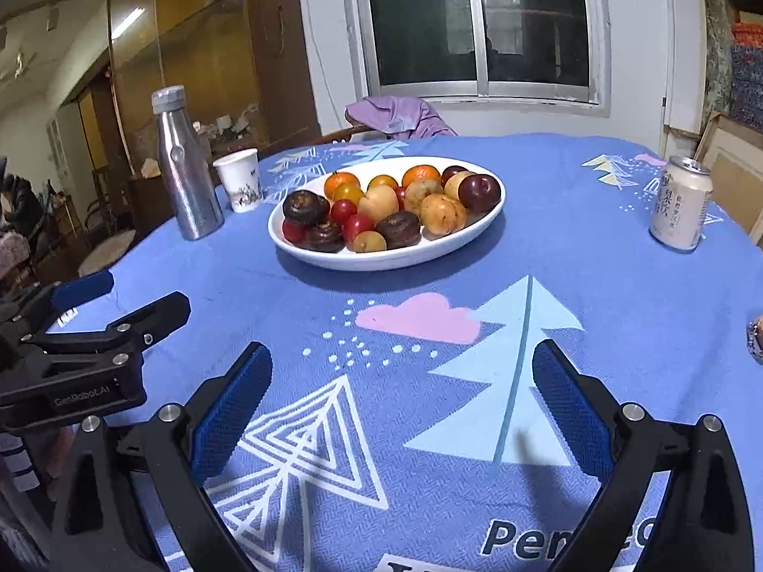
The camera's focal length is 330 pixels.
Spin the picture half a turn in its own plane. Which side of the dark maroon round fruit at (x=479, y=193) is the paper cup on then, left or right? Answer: Right
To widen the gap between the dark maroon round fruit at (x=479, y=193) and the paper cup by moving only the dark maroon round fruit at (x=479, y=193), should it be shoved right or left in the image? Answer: Right
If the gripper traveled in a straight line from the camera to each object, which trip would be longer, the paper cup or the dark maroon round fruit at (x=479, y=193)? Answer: The paper cup
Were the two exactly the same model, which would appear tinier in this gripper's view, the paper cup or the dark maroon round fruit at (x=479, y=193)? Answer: The paper cup
